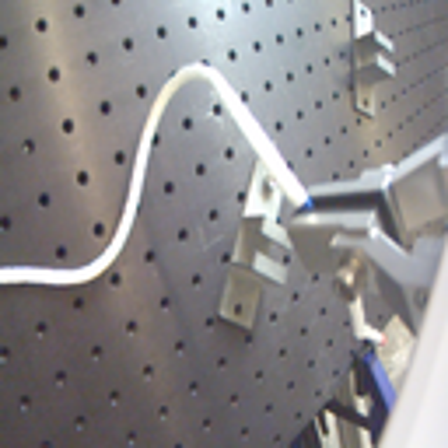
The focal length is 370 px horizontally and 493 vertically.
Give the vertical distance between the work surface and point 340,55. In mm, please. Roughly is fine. Roughly 0 mm
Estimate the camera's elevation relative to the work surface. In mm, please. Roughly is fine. Roughly 216 mm
